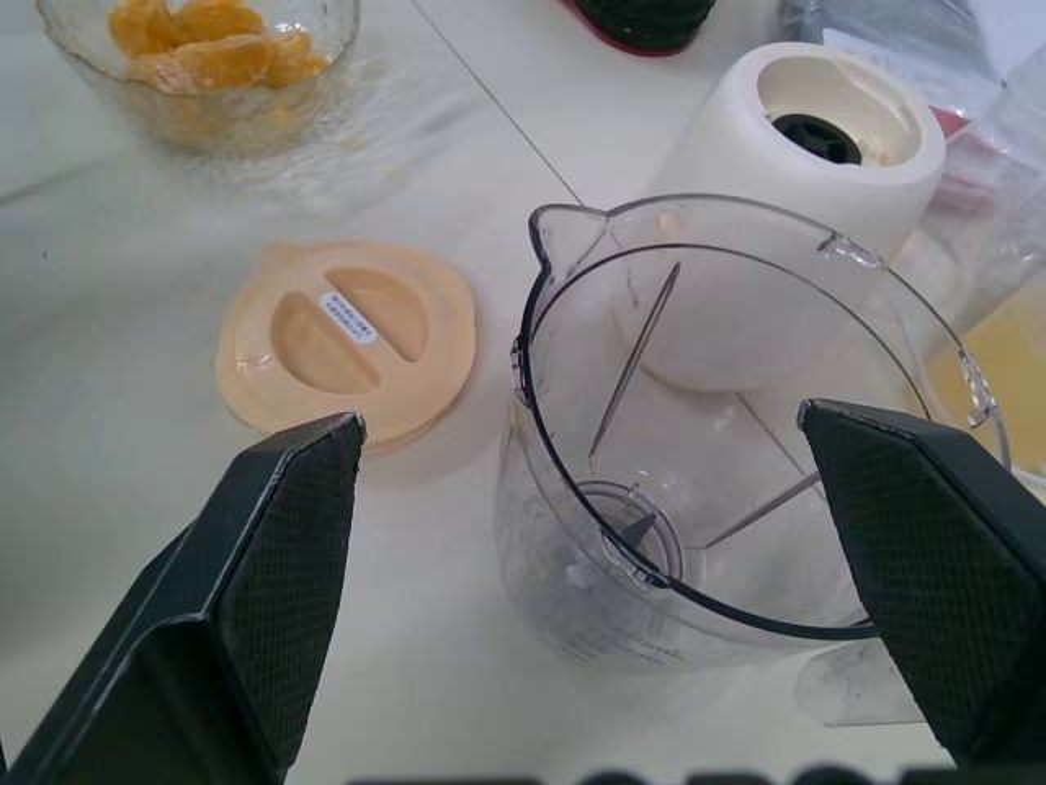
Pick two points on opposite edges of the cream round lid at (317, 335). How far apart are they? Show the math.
Actual size ≈ 12.7 cm
Edges: (225, 318), (471, 364)
Size in the image = sqrt((471 - 225)^2 + (364 - 318)^2) = 250 px
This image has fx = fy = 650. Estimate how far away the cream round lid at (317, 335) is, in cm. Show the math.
Distance = focal length * actual size / size in the image = 650 * 12.7 / 250 = 33.0 cm
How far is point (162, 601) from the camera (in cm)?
5.7
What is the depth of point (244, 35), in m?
0.419
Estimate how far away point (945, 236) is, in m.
0.406
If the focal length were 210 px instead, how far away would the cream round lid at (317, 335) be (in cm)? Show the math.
Distance = focal length * actual size / size in the image = 210 * 12.7 / 250 = 10.7 cm
